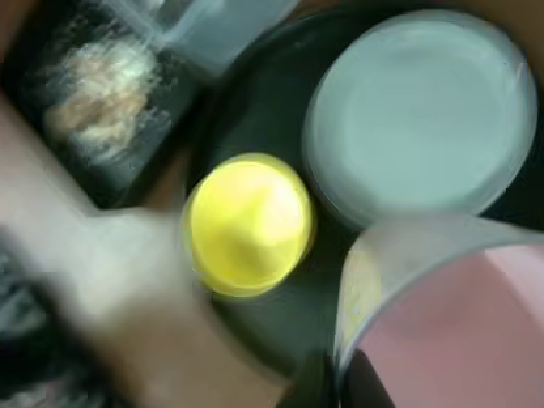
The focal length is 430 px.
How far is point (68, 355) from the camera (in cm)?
46.8
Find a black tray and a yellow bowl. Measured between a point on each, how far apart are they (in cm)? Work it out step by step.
Black tray: at (281, 323), depth: about 40.6 cm
Yellow bowl: at (250, 208), depth: about 42.3 cm
Offset in the image plane: about 11.5 cm
Depth offset = 42.3 - 40.6 = 1.7 cm
Total distance = sqrt(offset in the image plane^2 + depth offset^2) = sqrt(11.5^2 + 1.7^2) = 11.6 cm
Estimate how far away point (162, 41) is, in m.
0.355
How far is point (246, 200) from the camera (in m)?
0.420
